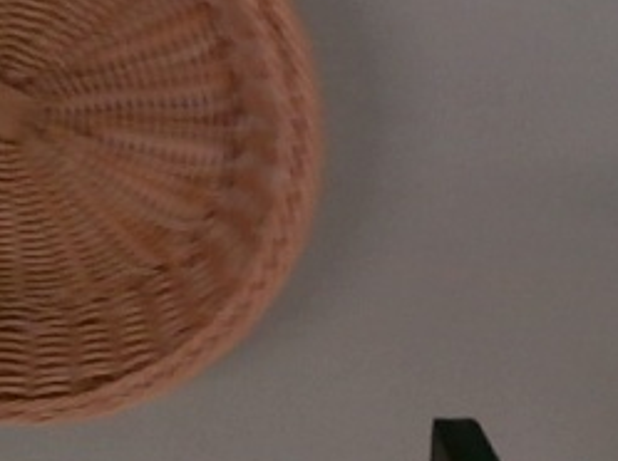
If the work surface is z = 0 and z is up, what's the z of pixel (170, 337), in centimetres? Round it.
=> 4 centimeters
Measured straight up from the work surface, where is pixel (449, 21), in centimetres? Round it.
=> 0 centimeters
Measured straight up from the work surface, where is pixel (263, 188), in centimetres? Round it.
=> 4 centimeters
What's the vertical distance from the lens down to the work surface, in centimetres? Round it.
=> 44 centimeters
